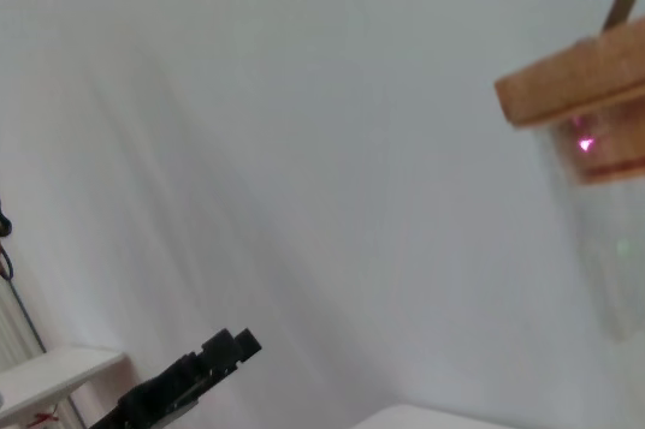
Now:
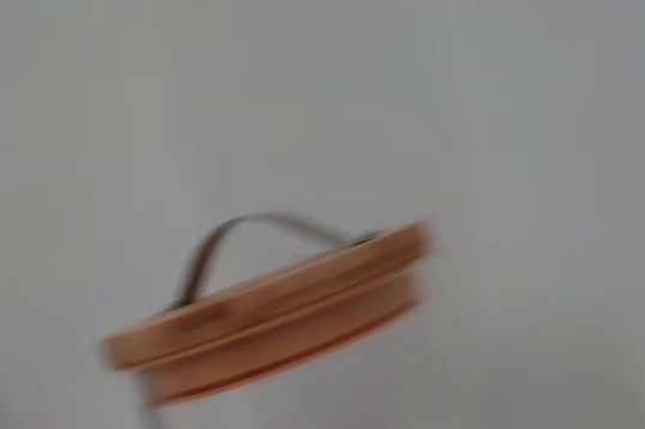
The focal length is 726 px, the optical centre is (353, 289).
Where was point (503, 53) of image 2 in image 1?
out of view
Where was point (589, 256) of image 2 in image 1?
out of view
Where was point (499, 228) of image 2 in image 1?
out of view
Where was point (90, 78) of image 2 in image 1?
out of view
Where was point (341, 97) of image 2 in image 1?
out of view
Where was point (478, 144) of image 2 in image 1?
out of view
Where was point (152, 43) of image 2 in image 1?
out of view
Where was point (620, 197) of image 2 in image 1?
out of view
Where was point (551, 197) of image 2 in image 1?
out of view
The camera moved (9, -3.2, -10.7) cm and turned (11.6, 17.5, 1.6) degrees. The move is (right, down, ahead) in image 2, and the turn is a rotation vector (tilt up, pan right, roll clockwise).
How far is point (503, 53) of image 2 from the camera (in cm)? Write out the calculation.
Same point in image 1: out of view, so can't triangulate
Estimated depth ≈ 33.1 cm
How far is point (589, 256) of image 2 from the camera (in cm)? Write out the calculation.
Same point in image 1: out of view, so can't triangulate
Estimated depth ≈ 35.1 cm
